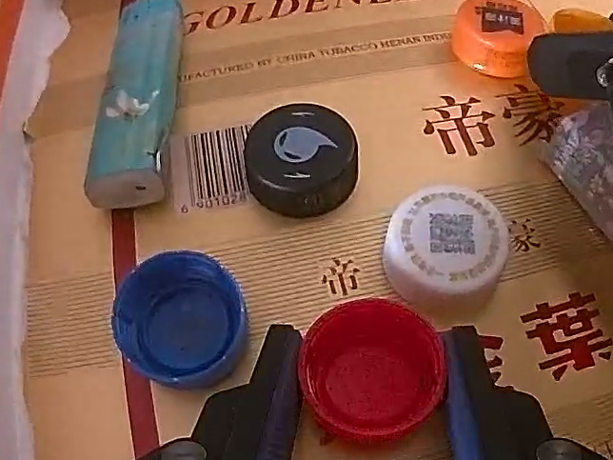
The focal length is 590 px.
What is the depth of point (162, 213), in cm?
14.8
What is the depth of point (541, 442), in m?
0.08
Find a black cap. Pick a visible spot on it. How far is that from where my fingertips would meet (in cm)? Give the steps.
Where the fingertips would meet: at (375, 344), depth ~ 13.1 cm
Black cap: at (300, 150), depth ~ 14.6 cm
Ahead = object depth - fingertip depth = 14.6 - 13.1 = 1.5 cm
Right of the fingertips ~ -1.9 cm
Down from the fingertips ~ -4.5 cm
Distance = sqrt(ahead**2 + right**2 + down**2) = sqrt(1.5**2 + (-1.9)**2 + (-4.5)**2) = 5.1 cm
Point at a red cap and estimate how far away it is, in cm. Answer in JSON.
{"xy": [374, 361], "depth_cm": 12.4}
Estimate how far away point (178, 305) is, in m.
0.12
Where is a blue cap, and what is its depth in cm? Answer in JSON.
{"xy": [178, 313], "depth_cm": 12.3}
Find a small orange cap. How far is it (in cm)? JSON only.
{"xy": [495, 30], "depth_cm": 17.7}
